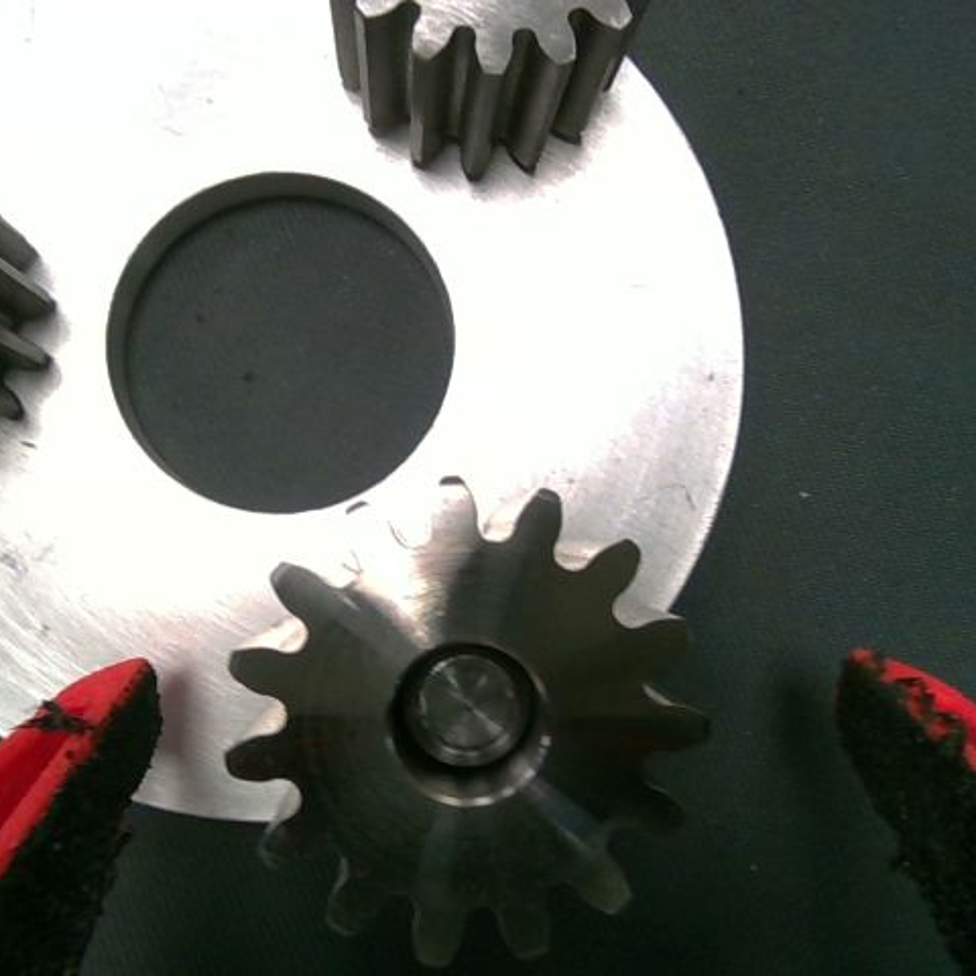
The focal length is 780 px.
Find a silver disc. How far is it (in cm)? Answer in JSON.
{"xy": [51, 558], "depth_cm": 10.9}
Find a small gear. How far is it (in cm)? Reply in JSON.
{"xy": [476, 716], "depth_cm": 8.1}
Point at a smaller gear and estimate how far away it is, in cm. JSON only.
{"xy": [486, 76], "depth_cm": 8.9}
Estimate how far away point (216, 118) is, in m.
0.113
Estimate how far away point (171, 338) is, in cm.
11.7
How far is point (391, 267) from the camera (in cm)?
11.9
